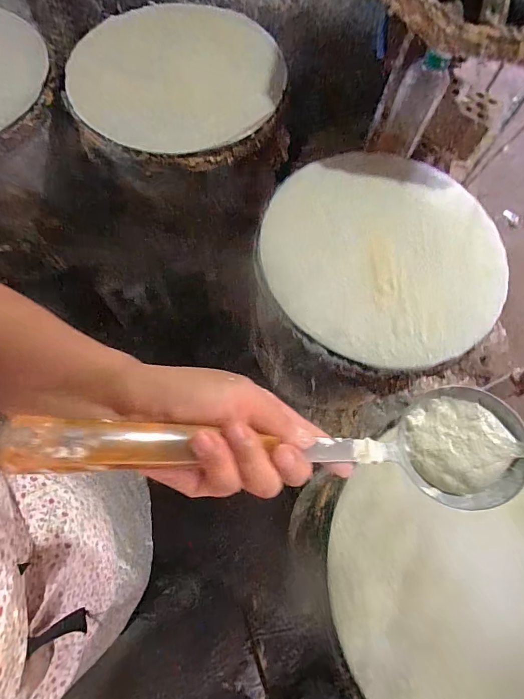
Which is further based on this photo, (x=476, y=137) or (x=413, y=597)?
(x=476, y=137)

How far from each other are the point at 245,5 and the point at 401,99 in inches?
16.38

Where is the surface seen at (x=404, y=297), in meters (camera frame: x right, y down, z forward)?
(0.211, -0.077, 0.569)

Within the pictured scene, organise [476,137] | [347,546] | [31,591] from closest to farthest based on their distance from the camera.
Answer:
[31,591] < [347,546] < [476,137]

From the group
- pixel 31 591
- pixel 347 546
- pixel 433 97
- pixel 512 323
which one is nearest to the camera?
pixel 31 591

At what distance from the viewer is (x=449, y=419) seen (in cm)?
32.4

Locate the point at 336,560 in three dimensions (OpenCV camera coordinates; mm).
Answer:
(88, 249, 454)

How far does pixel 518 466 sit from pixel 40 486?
44.8 centimetres

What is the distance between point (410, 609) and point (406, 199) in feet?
1.831

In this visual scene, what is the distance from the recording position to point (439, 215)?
60.2 cm

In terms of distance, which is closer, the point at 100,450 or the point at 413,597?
the point at 100,450

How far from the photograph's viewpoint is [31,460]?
6.95 inches

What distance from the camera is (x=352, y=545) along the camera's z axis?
45.6 cm

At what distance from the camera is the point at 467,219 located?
0.604 metres

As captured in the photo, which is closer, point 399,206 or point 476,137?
point 399,206

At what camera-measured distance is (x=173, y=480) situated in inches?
9.10

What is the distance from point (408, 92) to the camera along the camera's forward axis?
0.745 metres

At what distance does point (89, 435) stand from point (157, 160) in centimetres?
59.7

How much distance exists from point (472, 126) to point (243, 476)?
3.039 feet

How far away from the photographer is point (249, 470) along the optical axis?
0.735 ft

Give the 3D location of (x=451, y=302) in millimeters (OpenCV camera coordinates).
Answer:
(283, -71, 576)

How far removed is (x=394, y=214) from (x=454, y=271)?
0.126m

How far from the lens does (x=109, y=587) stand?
1.558 ft
